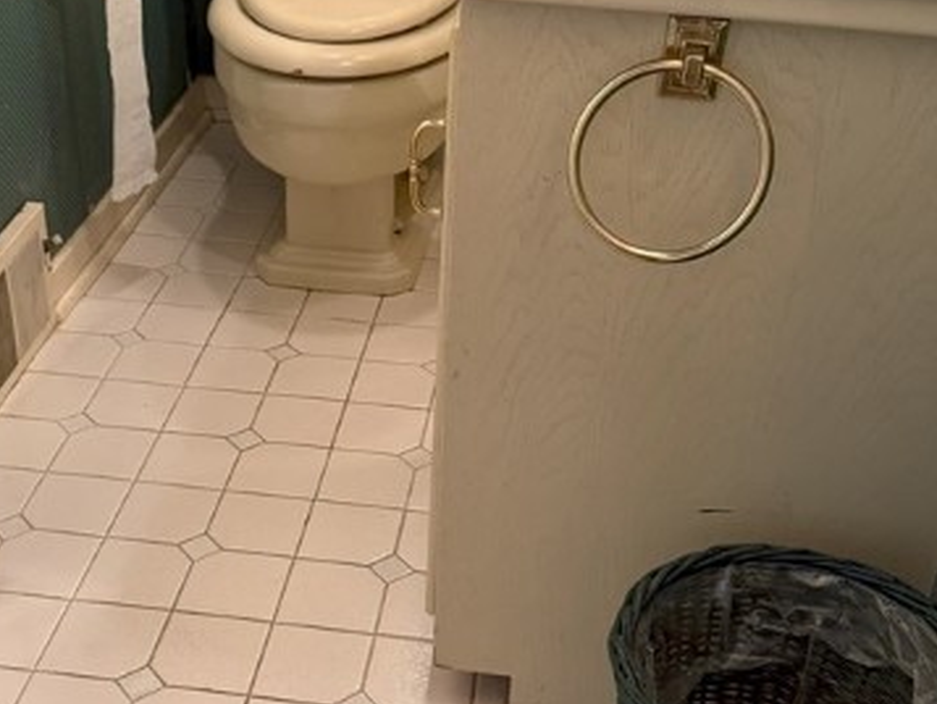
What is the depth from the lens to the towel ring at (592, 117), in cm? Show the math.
Edges: (669, 54), (669, 267)
Real span across the view ≈ 16.5 cm
Span in the image = 267 − 54 = 213 px
Focal length ≈ 1380 px
Distance from the camera = focal length × real span / span in the image = 1380 × 16.5 / 213 = 106.9 cm
